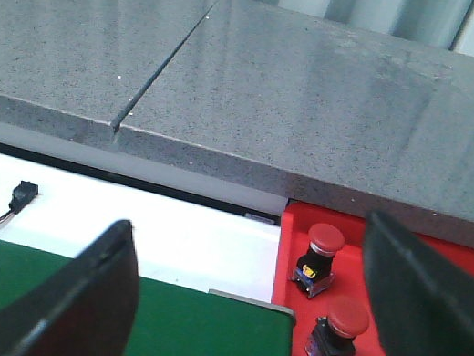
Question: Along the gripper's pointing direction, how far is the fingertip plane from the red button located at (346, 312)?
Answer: 213 millimetres.

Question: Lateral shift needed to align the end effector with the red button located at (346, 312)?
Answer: Right by 83 millimetres.

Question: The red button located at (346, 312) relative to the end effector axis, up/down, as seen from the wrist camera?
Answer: Down by 217 millimetres.

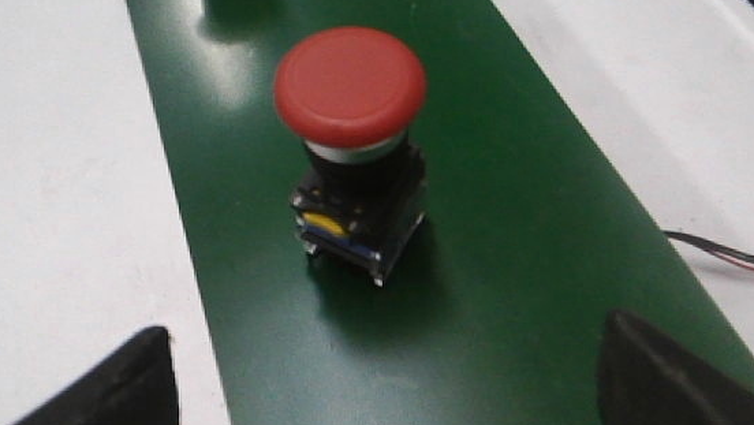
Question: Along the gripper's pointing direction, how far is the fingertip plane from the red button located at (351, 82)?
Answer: 69 millimetres.

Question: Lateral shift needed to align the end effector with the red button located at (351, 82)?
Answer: Left by 11 millimetres.

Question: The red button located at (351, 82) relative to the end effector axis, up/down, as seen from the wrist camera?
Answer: Up by 36 millimetres.

